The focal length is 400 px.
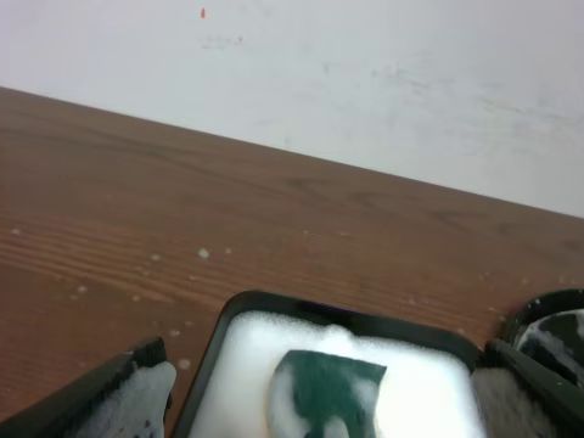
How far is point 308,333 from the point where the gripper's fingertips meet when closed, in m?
0.191

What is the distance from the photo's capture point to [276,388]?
234 millimetres

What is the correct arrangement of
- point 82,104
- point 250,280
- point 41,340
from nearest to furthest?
point 41,340 < point 250,280 < point 82,104

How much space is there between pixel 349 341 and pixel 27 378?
0.203 m

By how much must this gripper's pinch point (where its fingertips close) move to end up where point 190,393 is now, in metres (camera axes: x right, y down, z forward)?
(-0.065, 0.068, 0.139)

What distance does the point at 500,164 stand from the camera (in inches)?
22.86

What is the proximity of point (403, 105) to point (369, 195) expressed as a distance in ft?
0.450

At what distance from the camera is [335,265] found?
1.271 feet

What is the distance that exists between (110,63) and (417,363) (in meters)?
0.532

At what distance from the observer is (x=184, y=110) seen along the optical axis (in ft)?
1.873

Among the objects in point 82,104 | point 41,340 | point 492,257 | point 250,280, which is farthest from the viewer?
point 82,104

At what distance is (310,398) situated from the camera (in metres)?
0.227

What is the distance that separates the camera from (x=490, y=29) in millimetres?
480

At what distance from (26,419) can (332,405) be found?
0.188 m

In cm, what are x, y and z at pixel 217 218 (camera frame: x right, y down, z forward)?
(-7.8, -0.1, 42.4)

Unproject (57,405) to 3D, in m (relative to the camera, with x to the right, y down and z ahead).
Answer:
(-0.039, 0.031, 0.069)

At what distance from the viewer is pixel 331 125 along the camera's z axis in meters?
0.563

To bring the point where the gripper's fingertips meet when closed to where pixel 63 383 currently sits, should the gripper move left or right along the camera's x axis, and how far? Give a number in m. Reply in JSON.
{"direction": "left", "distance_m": 0.147}

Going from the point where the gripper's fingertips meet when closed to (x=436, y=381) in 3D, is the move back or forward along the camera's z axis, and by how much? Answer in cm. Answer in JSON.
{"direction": "forward", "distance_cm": 15.9}

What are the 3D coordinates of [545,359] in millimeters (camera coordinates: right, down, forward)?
(213, 119, 313)

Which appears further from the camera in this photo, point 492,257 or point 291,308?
point 492,257

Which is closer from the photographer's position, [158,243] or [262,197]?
[158,243]

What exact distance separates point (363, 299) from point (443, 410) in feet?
0.402

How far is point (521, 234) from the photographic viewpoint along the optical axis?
1.651ft

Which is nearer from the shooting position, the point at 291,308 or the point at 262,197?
the point at 291,308

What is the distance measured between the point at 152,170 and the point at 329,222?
0.720 feet

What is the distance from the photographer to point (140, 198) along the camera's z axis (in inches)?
16.99
